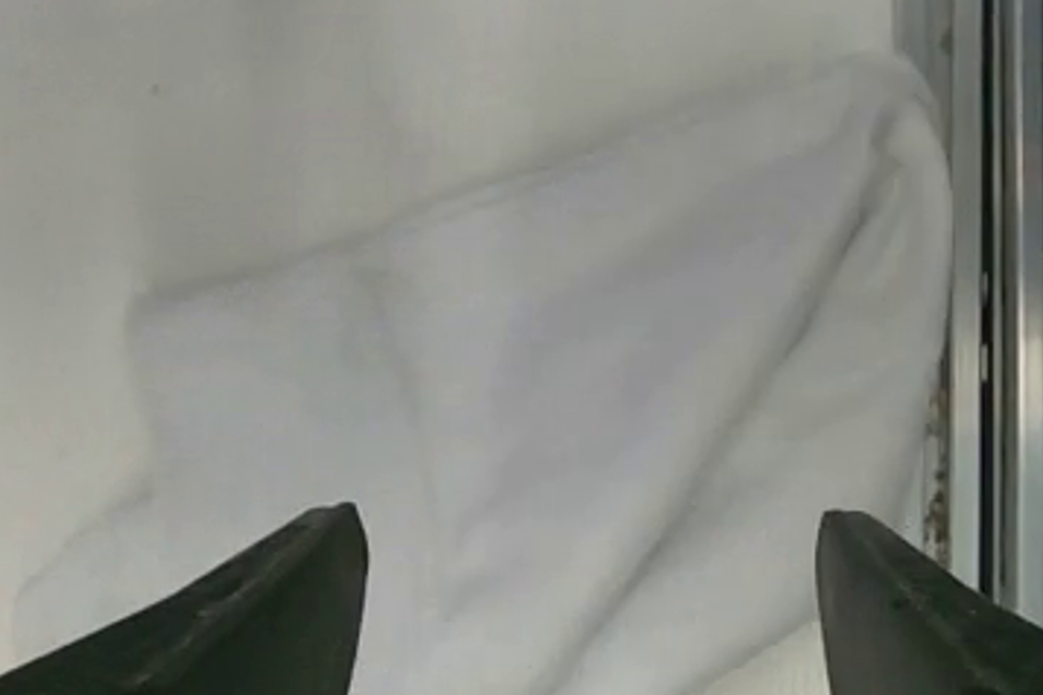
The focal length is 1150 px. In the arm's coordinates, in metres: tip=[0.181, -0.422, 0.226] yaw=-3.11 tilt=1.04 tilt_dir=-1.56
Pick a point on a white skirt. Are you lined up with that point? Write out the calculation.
White skirt: at (539, 477)
Where the gripper would land, going straight down: (594, 557)
Offset right in the image ≈ -0.017 m
Offset up in the image ≈ 0.025 m
Image right, in the arm's axes = (cos(yaw), sin(yaw)) = (cos(-3.11), sin(-3.11)) = (-1.000, -0.032)
Image up, in the arm's axes = (-sin(yaw), cos(yaw)) = (0.032, -1.000)
Move = offset right × image right + offset up × image up = -0.017 × (-1.000, -0.032) + 0.025 × (0.032, -1.000) = (0.018, -0.024) m
New position = tip + move = (0.181, -0.422) + (0.018, -0.024) = (0.199, -0.446) m
Distance to move = √(0.018² + (-0.024)²) = 0.030 m
Lined up (within 0.02 m)? 0.030 ≥ 0.02, so no
